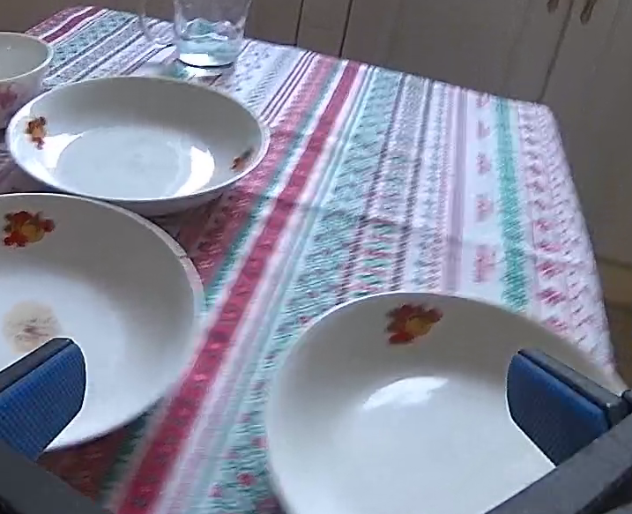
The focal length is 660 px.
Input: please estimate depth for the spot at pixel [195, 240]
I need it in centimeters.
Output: 39.8 cm
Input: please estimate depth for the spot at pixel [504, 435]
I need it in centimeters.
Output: 30.9 cm
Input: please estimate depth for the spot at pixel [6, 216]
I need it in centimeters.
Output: 34.7 cm
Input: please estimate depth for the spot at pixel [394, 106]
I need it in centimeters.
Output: 60.2 cm
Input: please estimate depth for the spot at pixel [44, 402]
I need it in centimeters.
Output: 11.3 cm
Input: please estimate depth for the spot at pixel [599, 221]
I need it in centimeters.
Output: 123.8 cm
